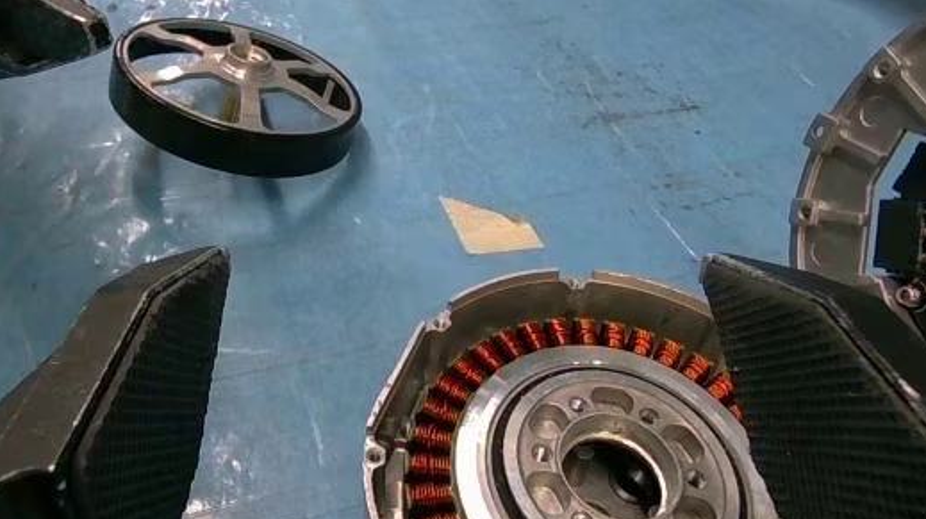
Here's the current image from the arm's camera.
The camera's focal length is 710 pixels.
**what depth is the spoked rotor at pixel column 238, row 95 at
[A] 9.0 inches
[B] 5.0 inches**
A

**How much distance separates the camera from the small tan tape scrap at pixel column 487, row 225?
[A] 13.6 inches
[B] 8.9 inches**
B

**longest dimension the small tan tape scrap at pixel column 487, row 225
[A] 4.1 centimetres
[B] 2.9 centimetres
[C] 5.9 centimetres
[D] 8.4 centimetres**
B

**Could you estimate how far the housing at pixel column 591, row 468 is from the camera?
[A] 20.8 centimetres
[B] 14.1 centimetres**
B

